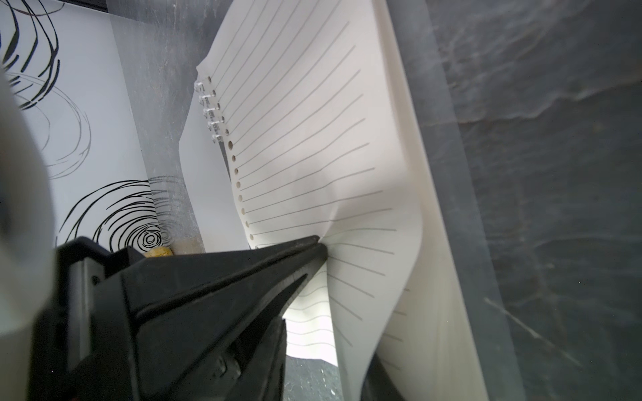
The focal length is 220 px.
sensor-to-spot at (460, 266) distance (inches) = 3.1
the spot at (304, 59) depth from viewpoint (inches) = 4.1
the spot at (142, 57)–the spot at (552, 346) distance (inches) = 19.8
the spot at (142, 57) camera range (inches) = 13.7
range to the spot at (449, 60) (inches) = 2.7
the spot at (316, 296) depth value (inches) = 5.3
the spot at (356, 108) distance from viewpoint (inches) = 3.5
